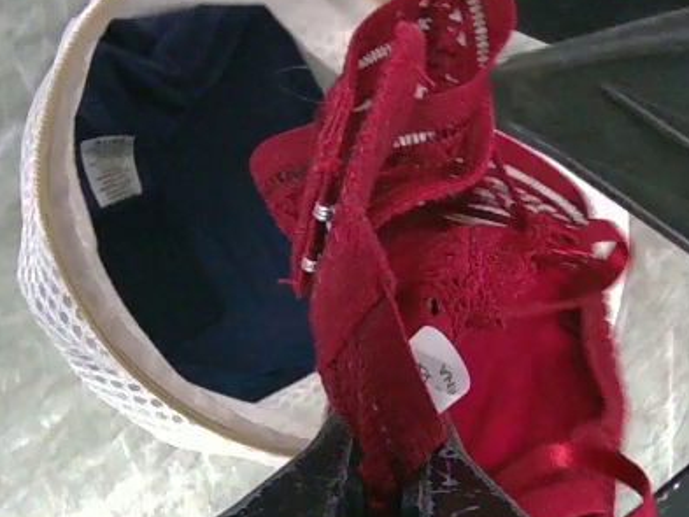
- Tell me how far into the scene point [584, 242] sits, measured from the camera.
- 0.169 m
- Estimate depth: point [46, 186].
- 0.173 m
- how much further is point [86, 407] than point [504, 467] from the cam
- 0.143 m
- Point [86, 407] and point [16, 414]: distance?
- 0.025 m
